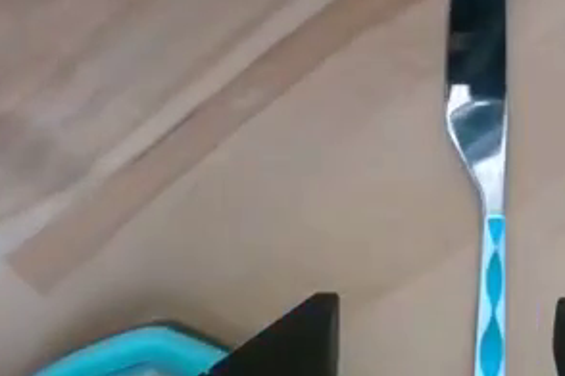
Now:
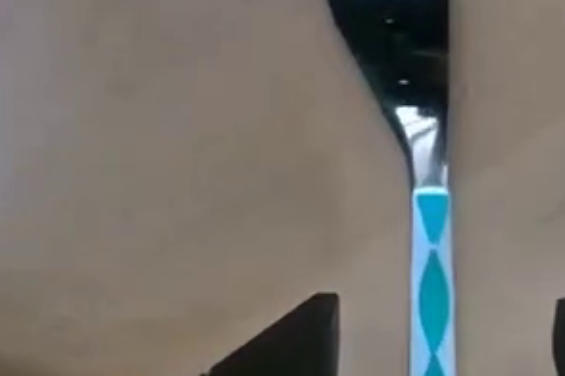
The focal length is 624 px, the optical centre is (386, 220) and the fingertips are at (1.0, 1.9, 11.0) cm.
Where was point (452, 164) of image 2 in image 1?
[506, 202]
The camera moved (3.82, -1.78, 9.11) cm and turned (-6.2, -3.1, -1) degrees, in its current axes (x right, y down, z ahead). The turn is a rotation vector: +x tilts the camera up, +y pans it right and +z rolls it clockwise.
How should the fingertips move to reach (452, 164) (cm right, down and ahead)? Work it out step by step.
Same point in image 1: (506, 202)
Lens distortion: small
Corrected for the turn = (506, 202) rotated by (6.2, 3.1, 1) degrees = (544, 136)
Parallax in x = 544 − 452 = 92 px
Pixels from centre = 544 − 386 = 158 px
Depth = (focal length × move right − pixels from centre × move ahead) ÷ parallax = (624 × 3.82 − 158 × 9.11) ÷ 92 = (2383.68 − 1439.38) ÷ 92 = 944.3 ÷ 92 = 10.3 cm
Right of the camera = (x − centre x) × depth ÷ focal length = (452 − 386) × 10.3 ÷ 624 = 1.1 cm
Down from the camera = (y − centre y) × depth ÷ focal length = (164 − 220) × 10.3 ÷ 624 = -0.9 cm
Offset = (right, down, depth) − fingertips = (1.1, -0.9, 10.3) − (1.0, 1.9, 11.0) = (0.1, -2.8, -0.7) cm
Between the fingers? no
